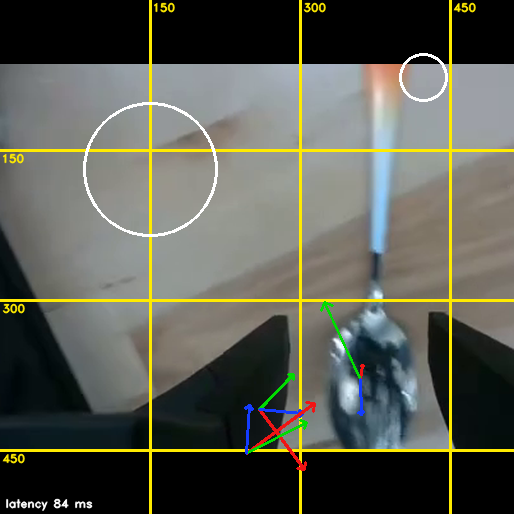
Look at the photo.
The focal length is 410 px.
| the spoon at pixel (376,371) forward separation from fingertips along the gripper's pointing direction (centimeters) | 4 |
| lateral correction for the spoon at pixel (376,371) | right |
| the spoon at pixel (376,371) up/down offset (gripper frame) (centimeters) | 4 down |
